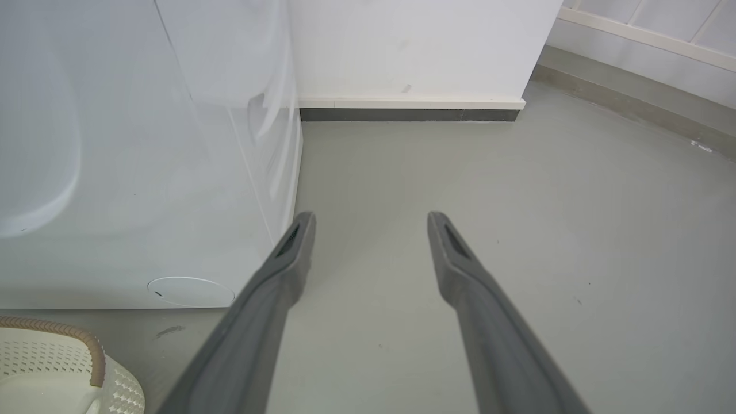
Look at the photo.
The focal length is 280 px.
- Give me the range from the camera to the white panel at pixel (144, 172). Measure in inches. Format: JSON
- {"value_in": 9.1}
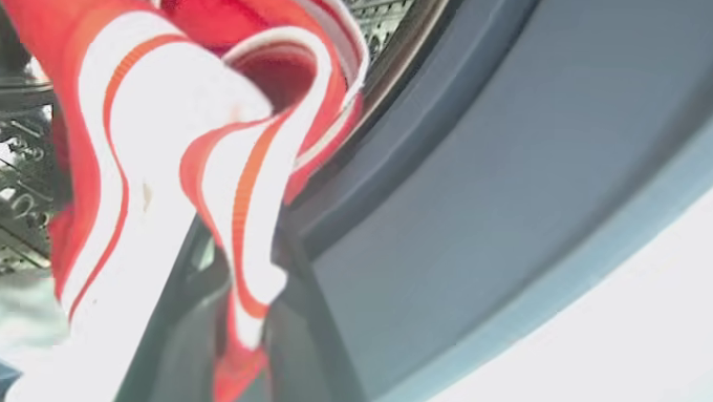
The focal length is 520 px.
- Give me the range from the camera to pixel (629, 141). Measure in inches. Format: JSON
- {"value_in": 5.6}
